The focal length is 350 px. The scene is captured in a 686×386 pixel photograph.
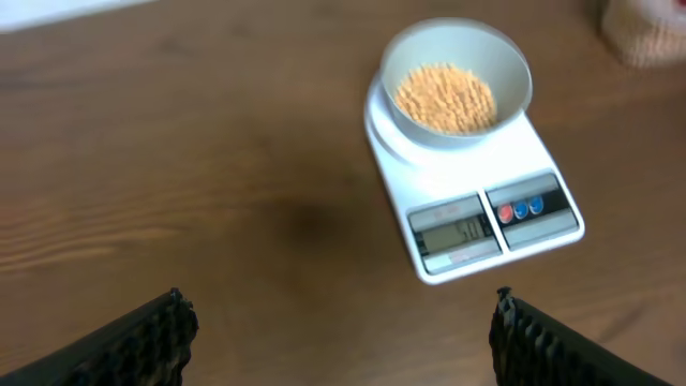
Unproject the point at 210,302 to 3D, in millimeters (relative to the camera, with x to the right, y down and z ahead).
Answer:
(-116, 94, 298)

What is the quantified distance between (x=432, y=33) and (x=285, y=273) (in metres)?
0.251

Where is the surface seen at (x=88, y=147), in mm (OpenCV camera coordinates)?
(-279, -50, 373)

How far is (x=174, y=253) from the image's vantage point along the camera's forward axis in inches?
12.53

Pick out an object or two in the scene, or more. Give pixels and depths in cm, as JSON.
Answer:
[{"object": "bowl", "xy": [456, 44], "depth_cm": 32.1}]

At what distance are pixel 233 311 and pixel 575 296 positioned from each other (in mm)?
287

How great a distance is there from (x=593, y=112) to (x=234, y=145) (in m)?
0.379

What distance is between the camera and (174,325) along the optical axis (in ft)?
0.306

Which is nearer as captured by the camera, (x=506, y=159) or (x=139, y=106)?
(x=506, y=159)

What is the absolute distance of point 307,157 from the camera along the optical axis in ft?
1.165

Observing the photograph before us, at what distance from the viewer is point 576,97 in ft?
1.219

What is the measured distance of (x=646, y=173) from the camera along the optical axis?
13.04 inches

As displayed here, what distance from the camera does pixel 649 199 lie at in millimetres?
320

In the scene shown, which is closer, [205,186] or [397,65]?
[397,65]

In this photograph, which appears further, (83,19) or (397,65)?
(83,19)

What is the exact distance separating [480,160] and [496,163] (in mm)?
15

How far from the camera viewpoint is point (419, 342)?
0.914ft

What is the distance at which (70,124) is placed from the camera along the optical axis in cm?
38.7
